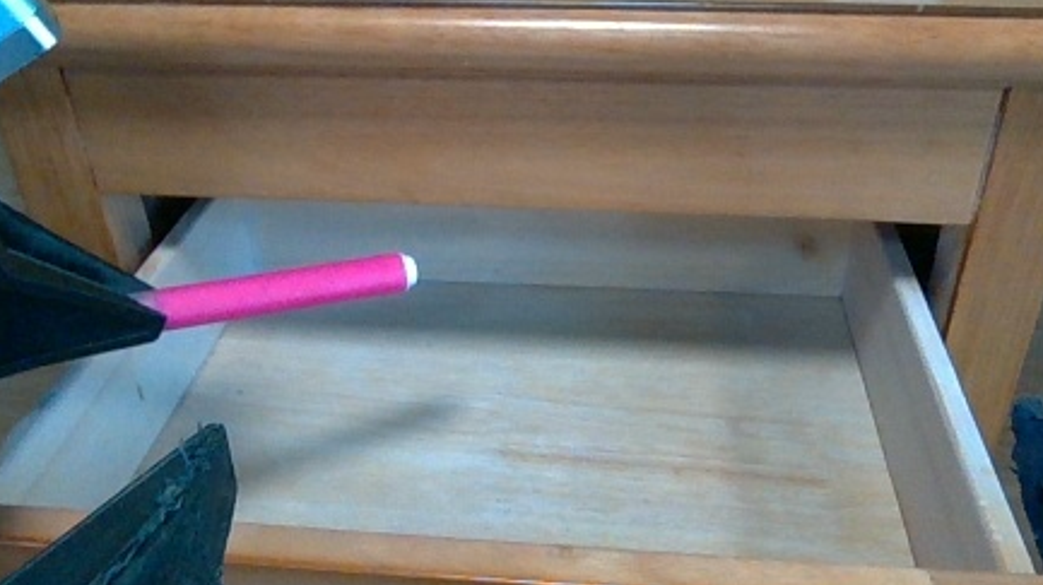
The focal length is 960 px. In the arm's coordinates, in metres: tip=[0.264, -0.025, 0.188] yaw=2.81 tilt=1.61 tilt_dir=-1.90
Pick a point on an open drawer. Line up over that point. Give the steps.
Open drawer: at (560, 441)
Spot straight below the gripper: below the image
Offset right in the image ≈ -0.006 m
Offset up in the image ≈ 0.269 m
Image right, in the arm's axes = (cos(yaw), sin(yaw)) = (cos(2.81), sin(2.81)) = (-0.946, 0.326)
Image up, in the arm's axes = (-sin(yaw), cos(yaw)) = (-0.326, -0.946)
Move = offset right × image right + offset up × image up = -0.006 × (-0.946, 0.326) + 0.269 × (-0.326, -0.946) = (-0.082, -0.256) m
Target = tip + move = (0.264, -0.025) + (-0.082, -0.256) = (0.182, -0.281) m
Distance to move = √((-0.082)² + (-0.256)²) = 0.269 m
Lined up to begin with (within 0.02 m)? 0.269 ≥ 0.02, so no
